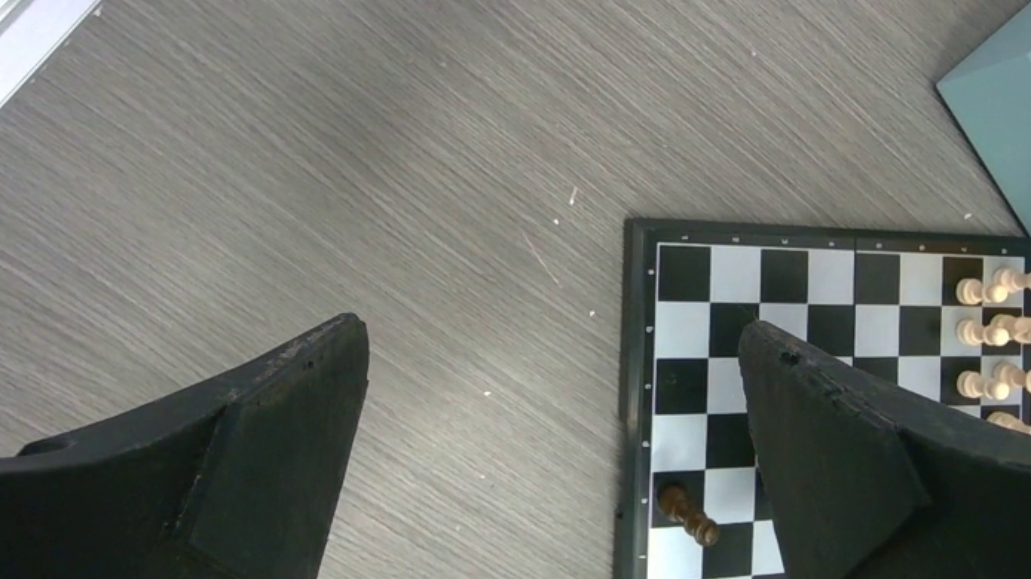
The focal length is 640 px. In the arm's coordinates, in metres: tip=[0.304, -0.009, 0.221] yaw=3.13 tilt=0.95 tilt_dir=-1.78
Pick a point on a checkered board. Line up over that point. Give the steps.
Checkered board: at (853, 288)
Going straight down, the gripper lands at: (457, 310)
Error right in the image ≈ 0.234 m
Error up in the image ≈ 0.012 m
Image right, in the arm's axes = (cos(yaw), sin(yaw)) = (cos(3.13), sin(3.13)) = (-1.000, 0.012)
Image up, in the arm's axes = (-sin(yaw), cos(yaw)) = (-0.012, -1.000)
Move = error right × image right + error up × image up = 0.234 × (-1.000, 0.012) + 0.012 × (-0.012, -1.000) = (-0.234, -0.009) m
New position = tip + move = (0.304, -0.009) + (-0.234, -0.009) = (0.070, -0.018) m
Distance to move = √((-0.234)² + (-0.009)²) = 0.234 m
Lined up before the move (within 0.02 m)? 0.234 ≥ 0.02, so no
